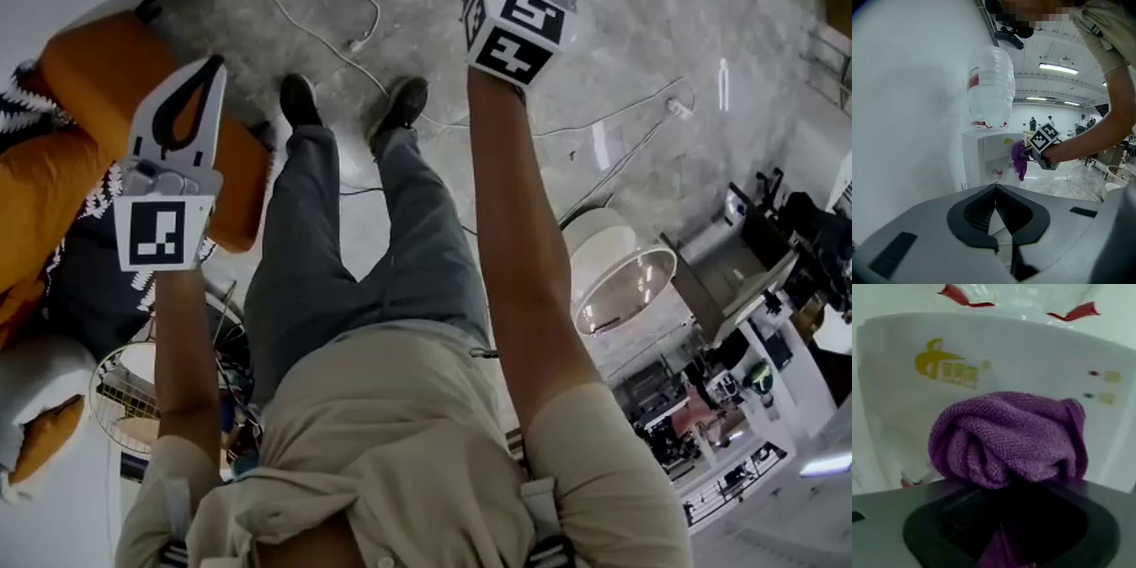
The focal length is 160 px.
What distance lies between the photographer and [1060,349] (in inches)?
3.02

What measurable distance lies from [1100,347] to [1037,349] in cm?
3.5

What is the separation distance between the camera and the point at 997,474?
0.10 m

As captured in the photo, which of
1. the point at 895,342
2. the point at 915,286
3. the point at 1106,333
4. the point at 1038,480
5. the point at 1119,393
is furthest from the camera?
the point at 1106,333

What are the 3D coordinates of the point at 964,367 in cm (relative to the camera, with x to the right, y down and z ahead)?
(-2.0, -3.7, 10.1)

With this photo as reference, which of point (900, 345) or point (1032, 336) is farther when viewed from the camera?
point (900, 345)

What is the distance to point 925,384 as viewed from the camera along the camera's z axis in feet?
0.39

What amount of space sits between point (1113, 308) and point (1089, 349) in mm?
865

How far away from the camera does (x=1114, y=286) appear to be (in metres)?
0.47

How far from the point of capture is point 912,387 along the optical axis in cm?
12.7

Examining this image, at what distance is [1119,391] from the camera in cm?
7.3

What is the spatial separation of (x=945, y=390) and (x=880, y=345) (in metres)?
0.09

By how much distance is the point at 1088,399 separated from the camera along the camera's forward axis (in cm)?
8.1

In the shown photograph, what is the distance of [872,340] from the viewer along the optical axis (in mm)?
131

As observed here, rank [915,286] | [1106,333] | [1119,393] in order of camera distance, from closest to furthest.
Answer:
[1119,393] < [915,286] < [1106,333]

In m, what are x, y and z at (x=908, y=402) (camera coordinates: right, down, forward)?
(-0.074, -0.018, 0.136)

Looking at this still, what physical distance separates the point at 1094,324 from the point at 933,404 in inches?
30.10

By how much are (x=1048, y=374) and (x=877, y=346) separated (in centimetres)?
15.5

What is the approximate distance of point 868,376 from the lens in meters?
0.15

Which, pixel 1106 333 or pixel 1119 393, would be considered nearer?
pixel 1119 393

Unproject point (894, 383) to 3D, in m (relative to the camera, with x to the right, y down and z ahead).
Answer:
(-0.090, -0.035, 0.136)

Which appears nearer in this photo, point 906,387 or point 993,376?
point 993,376

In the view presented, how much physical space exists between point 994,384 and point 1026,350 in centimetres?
2.8
